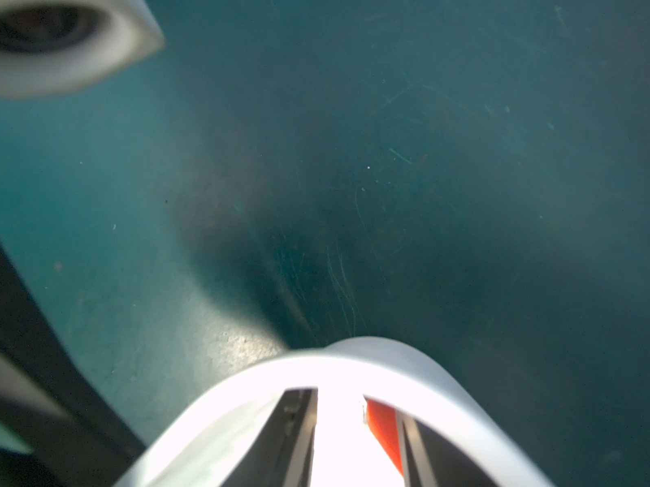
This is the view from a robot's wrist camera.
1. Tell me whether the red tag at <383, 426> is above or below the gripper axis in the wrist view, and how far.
Nudge it 1.2 cm down.
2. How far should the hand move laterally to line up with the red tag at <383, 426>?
Maybe 0.7 cm to the right.
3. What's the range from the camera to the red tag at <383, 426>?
9.7 cm, roughly.
